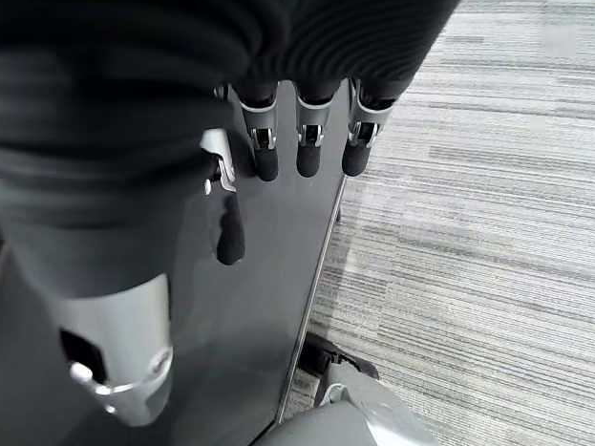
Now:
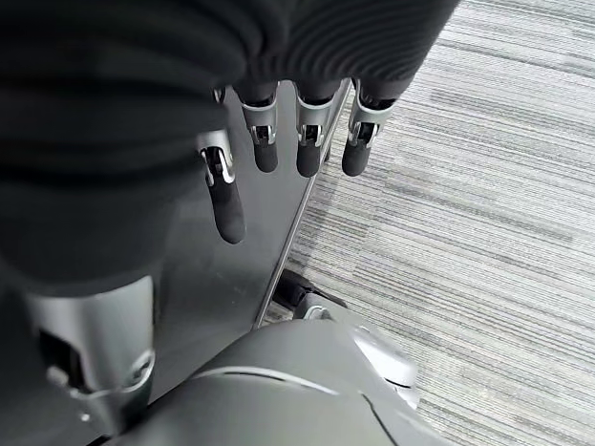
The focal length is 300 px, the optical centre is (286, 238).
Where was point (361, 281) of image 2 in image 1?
[387, 340]
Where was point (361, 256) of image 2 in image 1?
[383, 313]
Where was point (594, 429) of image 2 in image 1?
out of view
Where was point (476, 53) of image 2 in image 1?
[467, 111]
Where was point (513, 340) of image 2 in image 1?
[558, 395]
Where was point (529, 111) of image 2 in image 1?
[529, 157]
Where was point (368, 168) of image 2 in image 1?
[378, 225]
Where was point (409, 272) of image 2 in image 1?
[436, 328]
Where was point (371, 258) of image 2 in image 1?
[395, 315]
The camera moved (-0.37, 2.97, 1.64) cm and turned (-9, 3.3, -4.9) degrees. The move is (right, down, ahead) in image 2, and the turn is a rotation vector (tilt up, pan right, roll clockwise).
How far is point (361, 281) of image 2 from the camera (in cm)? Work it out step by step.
In image 1: (387, 340)
Lens distortion: small
Without the rotation = (387, 340) rotated by (9, -3.3, 4.9) degrees = (358, 295)
Parallax in y = 295 - 281 = 14 px
Pixels from centre = 295 - 238 = 57 px
Depth = (focal length * move down - pixels from centre * move ahead) / parallax = (300 * 2.97 - 57 * 1.64) / 14 = (891 - 93.48) / 14 = 797.52 / 14 = 57.0 cm
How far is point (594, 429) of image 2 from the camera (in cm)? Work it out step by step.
In image 1: out of view, so can't triangulate
Depth by eye ≈ 46.8 cm
